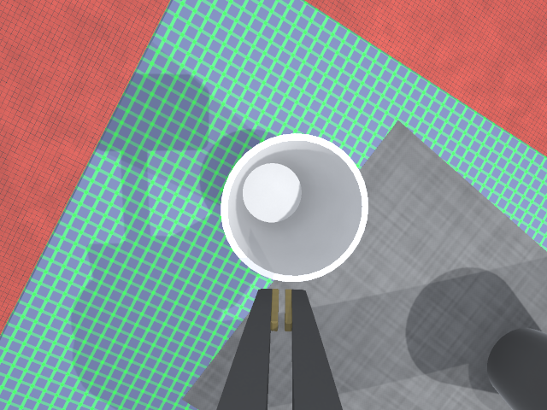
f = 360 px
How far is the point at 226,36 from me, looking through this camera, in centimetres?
About 23.7 cm.

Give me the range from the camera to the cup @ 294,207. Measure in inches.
That's 9.9 in.

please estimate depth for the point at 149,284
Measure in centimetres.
The depth is 25.0 cm.

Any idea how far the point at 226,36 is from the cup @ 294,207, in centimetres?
I get 12.4 cm.

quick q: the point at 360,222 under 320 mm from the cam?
Yes

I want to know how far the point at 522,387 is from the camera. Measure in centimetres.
Approximately 24.9 cm.

